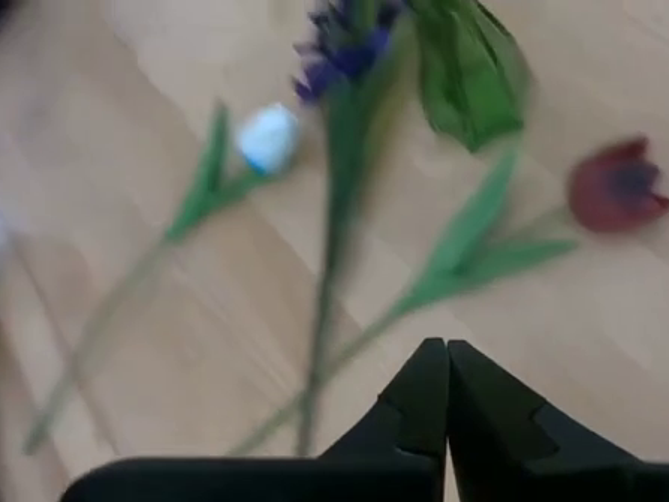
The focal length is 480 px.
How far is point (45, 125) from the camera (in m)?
0.45
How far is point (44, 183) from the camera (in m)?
0.43
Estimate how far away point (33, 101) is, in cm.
46.3
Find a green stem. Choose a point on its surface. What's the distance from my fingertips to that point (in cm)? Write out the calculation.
Where the fingertips would meet: at (448, 353), depth ≈ 10.9 cm
Green stem: at (99, 321), depth ≈ 36.7 cm
Forward = object depth − fingertip depth = 36.7 − 10.9 = 25.8 cm
Right of the fingertips ≈ -24.3 cm
Down from the fingertips ≈ 2.0 cm
Straight-line distance = √(forward² + right² + down²) = √(25.8² + (-24.3)² + 2.0²) = 35.5 cm
